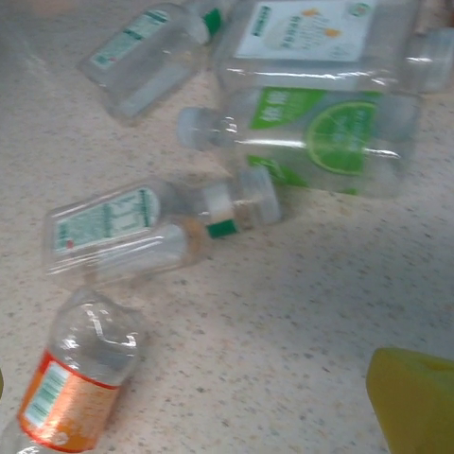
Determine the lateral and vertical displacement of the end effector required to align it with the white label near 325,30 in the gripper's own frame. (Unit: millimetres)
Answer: I'd say 103 millimetres to the right and 84 millimetres up.
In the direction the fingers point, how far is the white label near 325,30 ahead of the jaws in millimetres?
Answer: The white label near 325,30 is 229 millimetres ahead.
